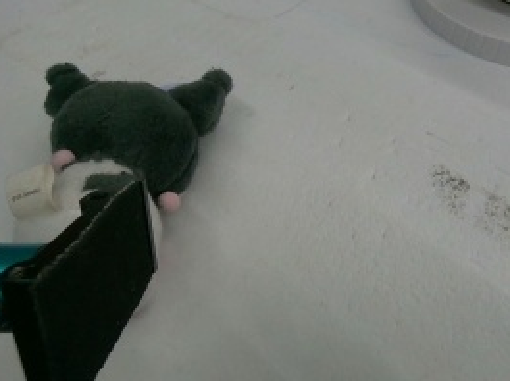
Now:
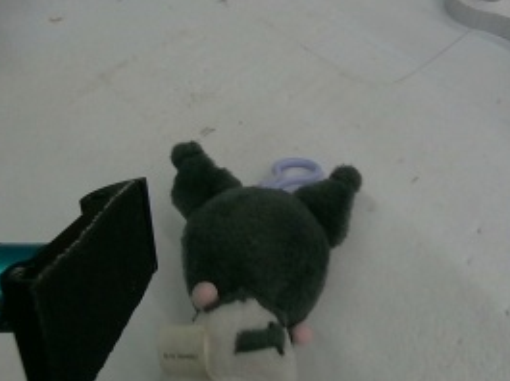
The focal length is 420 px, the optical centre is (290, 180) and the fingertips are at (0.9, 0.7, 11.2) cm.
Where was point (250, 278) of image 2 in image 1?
[106, 142]
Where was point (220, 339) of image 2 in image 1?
[69, 182]
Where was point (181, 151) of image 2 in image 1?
[56, 70]
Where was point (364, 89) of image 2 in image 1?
[247, 25]
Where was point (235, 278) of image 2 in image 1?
[91, 142]
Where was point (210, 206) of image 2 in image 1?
[73, 96]
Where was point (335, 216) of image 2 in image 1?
[203, 106]
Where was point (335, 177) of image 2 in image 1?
[205, 78]
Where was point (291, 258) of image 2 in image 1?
[146, 124]
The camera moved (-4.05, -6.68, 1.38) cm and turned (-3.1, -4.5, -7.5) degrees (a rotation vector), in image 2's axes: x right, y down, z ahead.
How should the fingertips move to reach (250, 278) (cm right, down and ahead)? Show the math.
Match in image 1: (106, 142)
Lens distortion: small
Corrected for the turn = (106, 142) rotated by (3.1, 4.5, 7.5) degrees = (151, 99)
Parallax in y = 99 - 278 = -179 px
Pixels from centre = 99 - 180 = -81 px
Depth = (focal length * move down - pixels from centre * move ahead) / parallax = (420 * (-6.68) - (-81) * 1.38) / (-179) = (-2805.6 - (-111.78)) / (-179) = -2693.82 / (-179) = 15.0 cm
Right of the camera = (x - centre x) * depth / focal length = (250 - 290) * 15.0 / 420 = -1.4 cm
Down from the camera = (y - centre y) * depth / focal length = (278 - 180) * 15.0 / 420 = 3.5 cm
Offset = (right, down, depth) - fingertips = (-1.4, 3.5, 15.0) - (0.9, 0.7, 11.2) = (-2.3, 2.8, 3.8) cm
Between the fingers? no
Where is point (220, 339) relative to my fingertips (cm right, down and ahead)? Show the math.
Match in image 1: (69, 182)
Lens distortion: small
Corrected for the turn = (69, 182) rotated by (3.1, 4.5, 7.5) degrees = (112, 134)
Parallax in y = 134 - 339 = -205 px
Pixels from centre = 134 - 180 = -46 px
Depth = (focal length * move down - pixels from centre * move ahead) / parallax = (420 * (-6.68) - (-46) * 1.38) / (-205) = (-2805.6 - (-63.48)) / (-205) = -2742.12 / (-205) = 13.4 cm
Right of the camera = (x - centre x) * depth / focal length = (220 - 290) * 13.4 / 420 = -2.2 cm
Down from the camera = (y - centre y) * depth / focal length = (339 - 180) * 13.4 / 420 = 5.1 cm
Offset = (right, down, depth) - fingertips = (-2.2, 5.1, 13.4) - (0.9, 0.7, 11.2) = (-3.1, 4.4, 2.2) cm
Between the fingers? no
